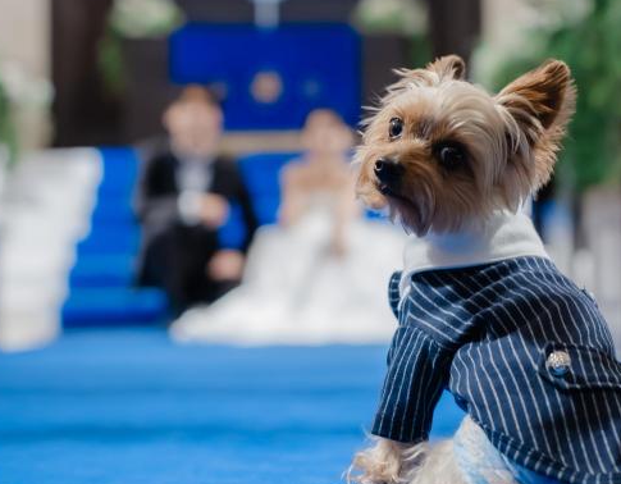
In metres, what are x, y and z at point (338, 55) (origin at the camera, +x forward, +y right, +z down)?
(14.82, 0.37, -2.42)

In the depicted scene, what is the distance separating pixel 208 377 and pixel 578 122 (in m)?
2.26

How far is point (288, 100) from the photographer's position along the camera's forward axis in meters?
14.7

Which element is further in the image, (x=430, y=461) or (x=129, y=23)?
(x=129, y=23)

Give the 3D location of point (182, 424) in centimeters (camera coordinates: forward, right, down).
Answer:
(337, -38, 54)

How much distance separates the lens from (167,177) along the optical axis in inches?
341

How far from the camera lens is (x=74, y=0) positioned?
15.1 metres

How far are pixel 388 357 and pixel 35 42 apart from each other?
13.3 meters

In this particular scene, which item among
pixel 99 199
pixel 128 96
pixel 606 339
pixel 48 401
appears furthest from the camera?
pixel 128 96

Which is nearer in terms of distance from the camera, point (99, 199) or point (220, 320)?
point (220, 320)

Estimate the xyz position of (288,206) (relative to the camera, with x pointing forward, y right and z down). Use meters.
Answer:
(8.45, -0.16, -0.26)

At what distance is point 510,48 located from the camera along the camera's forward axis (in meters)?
6.41

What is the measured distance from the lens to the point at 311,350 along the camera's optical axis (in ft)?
20.9

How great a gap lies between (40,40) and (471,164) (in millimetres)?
13475

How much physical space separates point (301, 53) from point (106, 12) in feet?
9.09

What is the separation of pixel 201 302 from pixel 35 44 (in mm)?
7015

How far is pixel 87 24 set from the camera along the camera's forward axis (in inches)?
607

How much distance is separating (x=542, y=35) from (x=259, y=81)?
29.9 ft

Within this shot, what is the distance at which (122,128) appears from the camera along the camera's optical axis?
15322 mm

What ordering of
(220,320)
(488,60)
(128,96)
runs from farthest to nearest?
1. (128,96)
2. (220,320)
3. (488,60)

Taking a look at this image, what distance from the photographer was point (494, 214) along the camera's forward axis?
1840mm

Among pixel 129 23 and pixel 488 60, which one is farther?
pixel 129 23

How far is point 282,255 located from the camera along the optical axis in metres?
8.14
